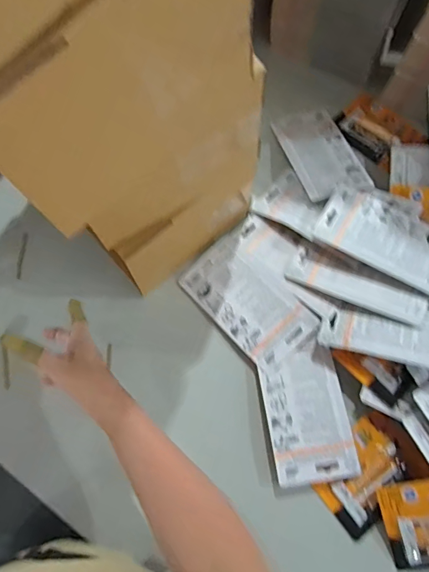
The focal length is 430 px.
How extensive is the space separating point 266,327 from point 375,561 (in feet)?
1.080

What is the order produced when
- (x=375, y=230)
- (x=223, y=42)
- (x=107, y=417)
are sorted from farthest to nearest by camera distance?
(x=375, y=230)
(x=107, y=417)
(x=223, y=42)

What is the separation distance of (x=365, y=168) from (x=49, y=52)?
0.584m

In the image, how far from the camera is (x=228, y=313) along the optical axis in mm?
643

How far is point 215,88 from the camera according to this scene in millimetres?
386

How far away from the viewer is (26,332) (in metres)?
0.650

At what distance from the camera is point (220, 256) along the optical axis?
670 millimetres

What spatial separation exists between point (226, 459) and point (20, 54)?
51.8cm

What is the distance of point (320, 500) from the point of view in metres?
0.574

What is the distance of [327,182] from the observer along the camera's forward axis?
684 millimetres

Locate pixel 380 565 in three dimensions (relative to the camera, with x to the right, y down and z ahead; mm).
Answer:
(212, 358, 552)

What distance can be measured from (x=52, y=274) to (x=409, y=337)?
0.537 meters

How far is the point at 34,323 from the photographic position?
2.147 ft

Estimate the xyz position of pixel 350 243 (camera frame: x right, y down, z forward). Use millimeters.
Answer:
(198, -63, 629)

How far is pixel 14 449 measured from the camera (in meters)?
0.590

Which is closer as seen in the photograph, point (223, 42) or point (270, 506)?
point (223, 42)

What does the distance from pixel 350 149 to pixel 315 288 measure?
263 millimetres

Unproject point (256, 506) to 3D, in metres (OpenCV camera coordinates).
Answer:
(0.055, 0.291, 0.569)

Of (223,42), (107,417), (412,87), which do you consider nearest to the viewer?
(223,42)

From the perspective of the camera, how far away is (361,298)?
0.618 metres

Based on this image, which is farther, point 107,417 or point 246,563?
point 107,417

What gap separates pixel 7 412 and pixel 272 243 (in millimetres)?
461
